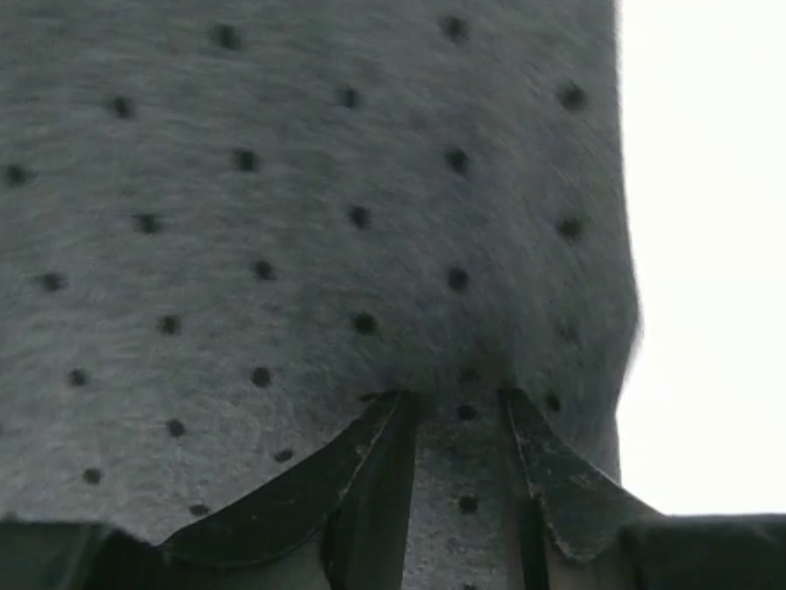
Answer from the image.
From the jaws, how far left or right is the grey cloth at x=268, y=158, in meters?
Measured sideways from the fingers, the position of the grey cloth at x=268, y=158 is 0.033 meters left.
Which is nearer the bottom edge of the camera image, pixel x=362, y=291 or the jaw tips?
The jaw tips are nearer the bottom of the camera image than pixel x=362, y=291.
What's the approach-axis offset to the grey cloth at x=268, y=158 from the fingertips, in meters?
The approach depth from the fingertips to the grey cloth at x=268, y=158 is about 0.021 meters.
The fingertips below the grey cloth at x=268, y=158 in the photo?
Yes.
